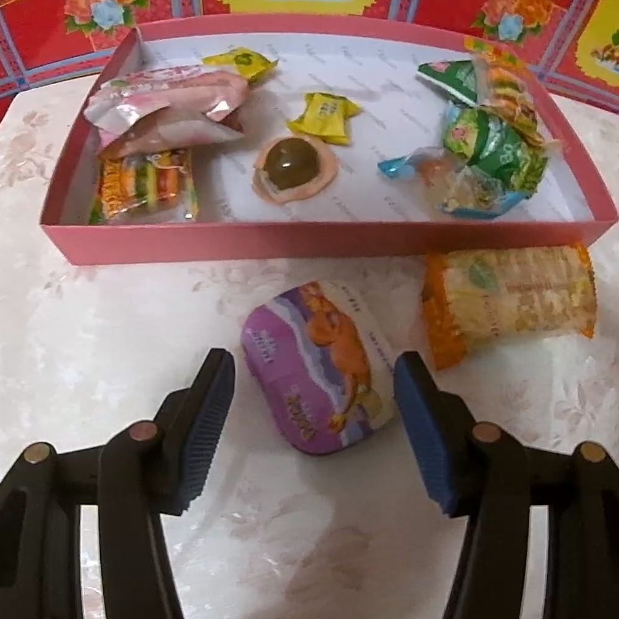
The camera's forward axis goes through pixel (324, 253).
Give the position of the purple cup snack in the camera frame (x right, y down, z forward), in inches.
[0.1, 1.3, 4.9]
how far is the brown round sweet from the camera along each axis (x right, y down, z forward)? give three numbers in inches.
[-0.4, -1.7, 6.7]
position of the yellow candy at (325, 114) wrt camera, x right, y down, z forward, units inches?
[0.3, -2.9, 7.1]
